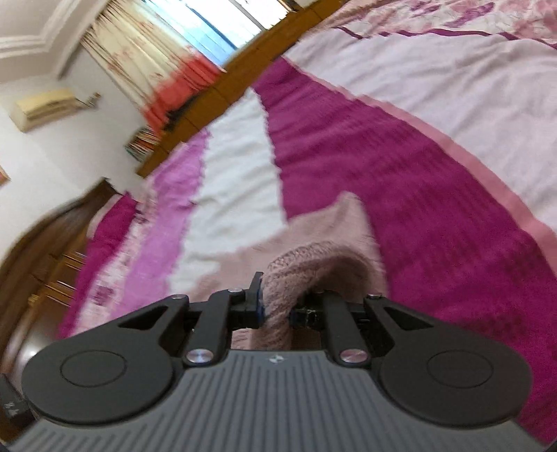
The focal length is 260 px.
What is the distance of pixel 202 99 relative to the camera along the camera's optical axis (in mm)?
2181

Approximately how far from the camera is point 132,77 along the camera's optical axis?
2.12m

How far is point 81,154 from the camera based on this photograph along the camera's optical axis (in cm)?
187.1

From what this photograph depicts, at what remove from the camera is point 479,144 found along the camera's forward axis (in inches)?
6.24

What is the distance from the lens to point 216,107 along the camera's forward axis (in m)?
2.21

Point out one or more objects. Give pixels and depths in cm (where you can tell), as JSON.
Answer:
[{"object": "cardigan", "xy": [331, 223], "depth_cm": 23.0}, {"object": "dark wooden headboard", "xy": [42, 250]}]

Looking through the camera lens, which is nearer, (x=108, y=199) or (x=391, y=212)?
(x=391, y=212)

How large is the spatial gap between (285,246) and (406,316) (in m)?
0.19

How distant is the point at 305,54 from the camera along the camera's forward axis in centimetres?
78.7

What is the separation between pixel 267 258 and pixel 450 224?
185 millimetres

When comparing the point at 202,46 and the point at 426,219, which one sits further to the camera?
the point at 202,46

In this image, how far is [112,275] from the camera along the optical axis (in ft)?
3.12

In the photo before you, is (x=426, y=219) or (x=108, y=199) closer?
(x=426, y=219)

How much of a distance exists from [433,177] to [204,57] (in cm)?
275.2

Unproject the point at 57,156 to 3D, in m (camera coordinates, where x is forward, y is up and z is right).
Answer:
(1.586, 0.515, -1.889)

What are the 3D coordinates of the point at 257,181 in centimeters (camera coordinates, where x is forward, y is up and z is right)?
(45.7, 6.3, -3.7)

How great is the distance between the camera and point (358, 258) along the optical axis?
111 millimetres

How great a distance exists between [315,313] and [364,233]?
0.11 metres
